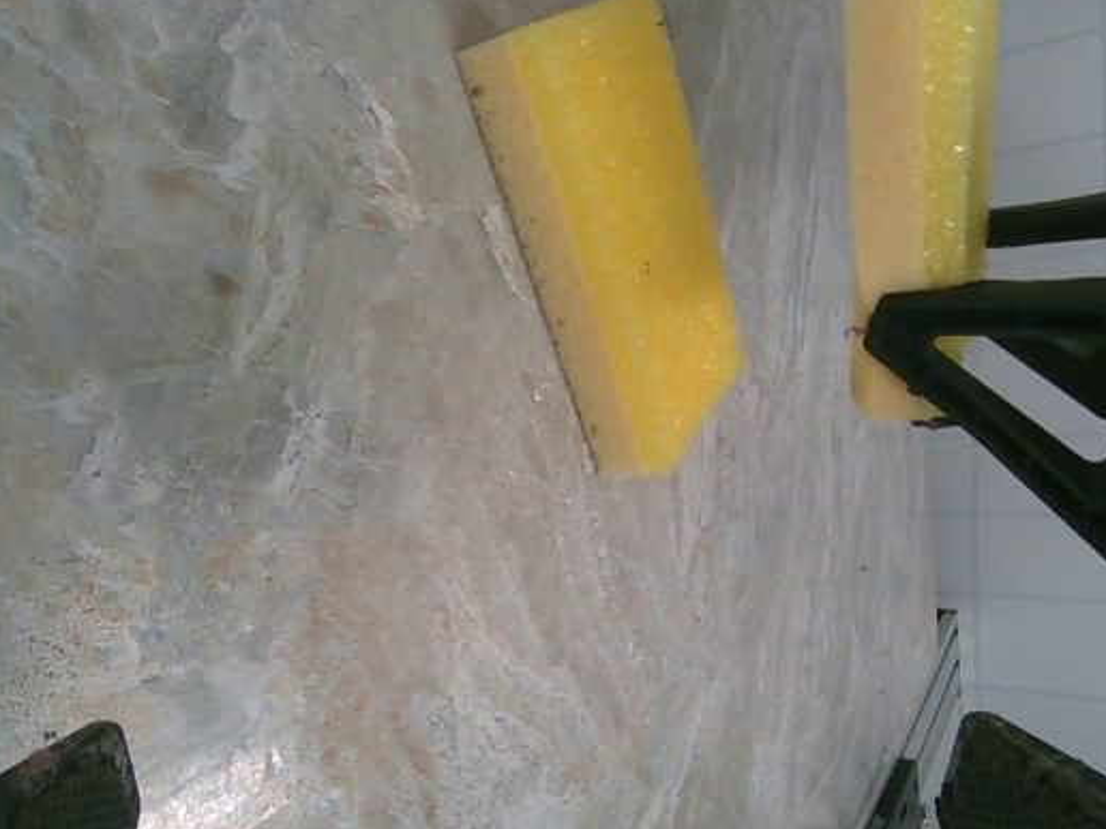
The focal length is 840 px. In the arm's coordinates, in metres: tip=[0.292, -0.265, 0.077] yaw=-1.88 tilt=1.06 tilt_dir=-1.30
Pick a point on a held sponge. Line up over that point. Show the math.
Held sponge: pixel (922, 151)
Going straight down, the gripper lands at: (183, 688)
Gap right in the image ~ 0.102 m
Gap up in the image ~ 0.098 m
Image right, in the arm's axes = (cos(yaw), sin(yaw)) = (cos(-1.88), sin(-1.88)) = (-0.304, -0.953)
Image up, in the arm's axes = (-sin(yaw), cos(yaw)) = (0.953, -0.304)
Move = gap right * image right + gap up * image up = 0.102 * (-0.304, -0.953) + 0.098 * (0.953, -0.304) = (0.062, -0.127) m
New position = tip + move = (0.292, -0.265) + (0.062, -0.127) = (0.354, -0.392) m
Length of the move = sqrt(0.062**2 + (-0.127)**2) = 0.141 m
Already lined up (within 0.02 m)? 0.141 >= 0.02, so no
